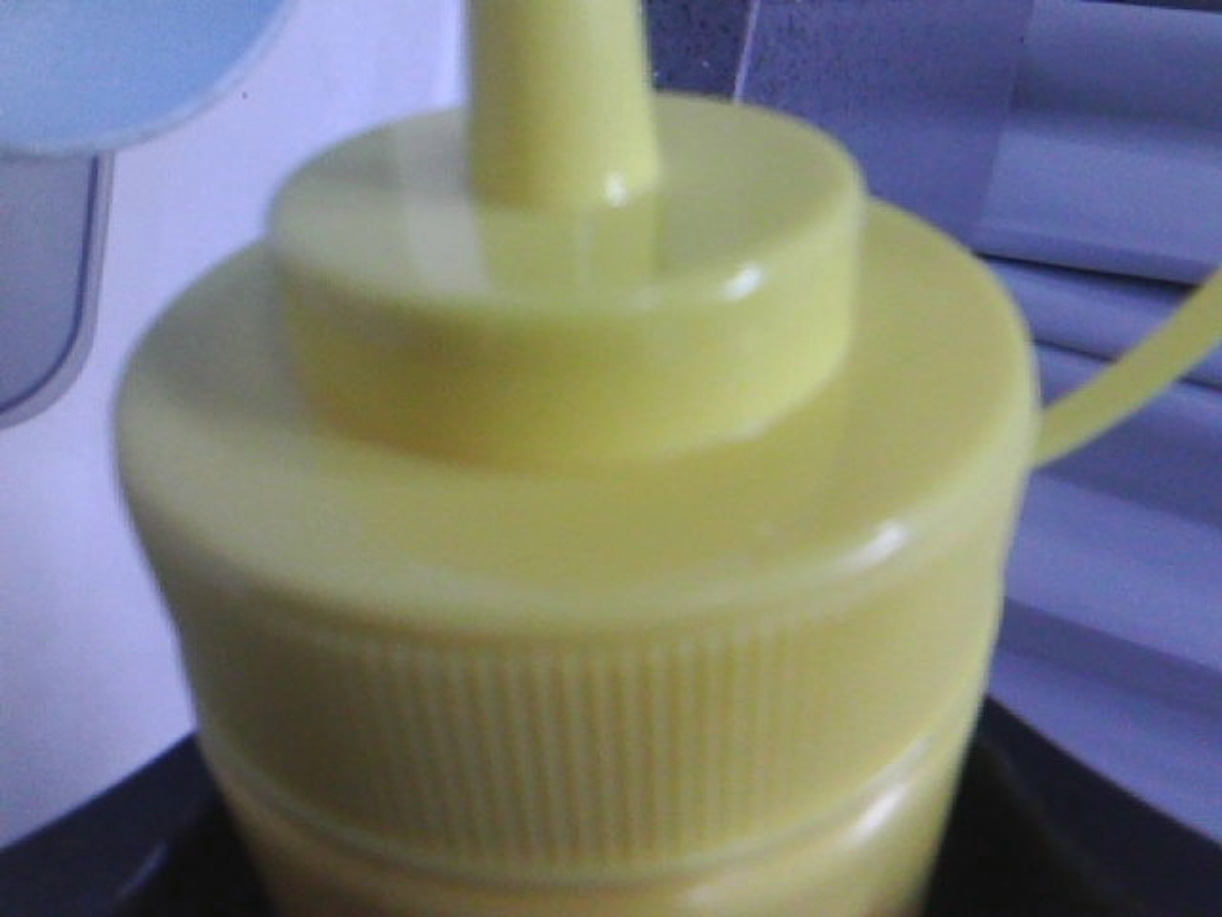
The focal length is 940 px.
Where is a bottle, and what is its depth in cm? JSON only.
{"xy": [575, 478], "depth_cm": 5.9}
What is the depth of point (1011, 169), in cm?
83.1
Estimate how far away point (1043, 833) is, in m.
0.07
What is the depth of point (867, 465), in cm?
6.1
